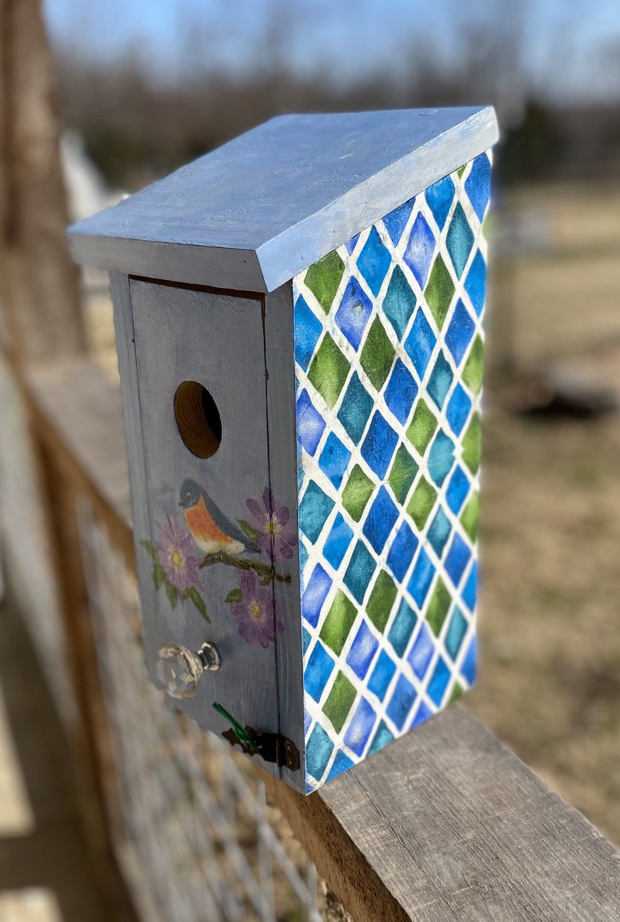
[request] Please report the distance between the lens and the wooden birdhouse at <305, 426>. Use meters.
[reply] Looks like 0.514 m.
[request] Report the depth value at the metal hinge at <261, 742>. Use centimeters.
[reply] The camera is 57.7 cm from the metal hinge at <261, 742>.
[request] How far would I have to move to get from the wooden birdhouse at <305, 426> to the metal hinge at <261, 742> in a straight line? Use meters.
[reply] Approximately 0.160 m.
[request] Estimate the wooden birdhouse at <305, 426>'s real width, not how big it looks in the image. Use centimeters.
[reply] 15.7 cm or so.
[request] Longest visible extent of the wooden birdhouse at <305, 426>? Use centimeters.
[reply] Roughly 30.2 cm.
